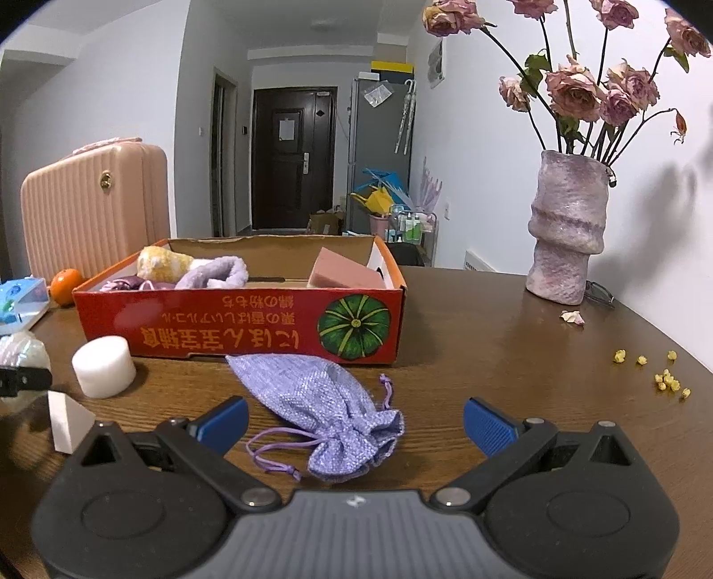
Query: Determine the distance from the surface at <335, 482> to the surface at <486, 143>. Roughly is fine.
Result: 1.41 m
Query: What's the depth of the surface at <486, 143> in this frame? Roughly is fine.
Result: 1.17 m
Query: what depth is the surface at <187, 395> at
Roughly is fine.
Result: 0.23 m
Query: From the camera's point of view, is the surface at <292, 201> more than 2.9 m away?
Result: Yes
